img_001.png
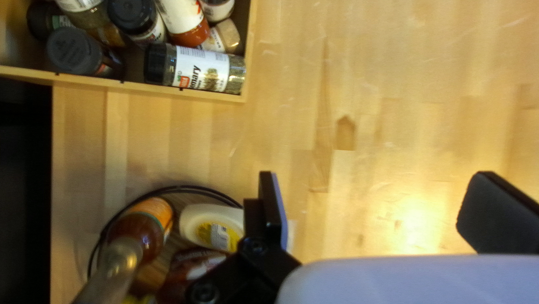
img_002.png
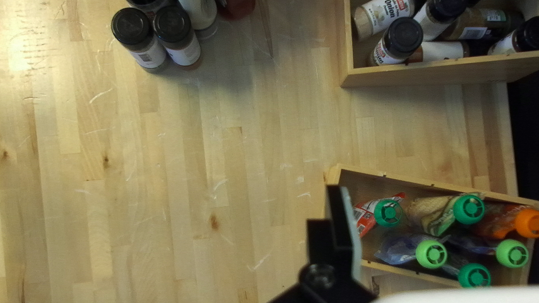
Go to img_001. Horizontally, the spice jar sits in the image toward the left.
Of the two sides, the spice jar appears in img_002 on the right.
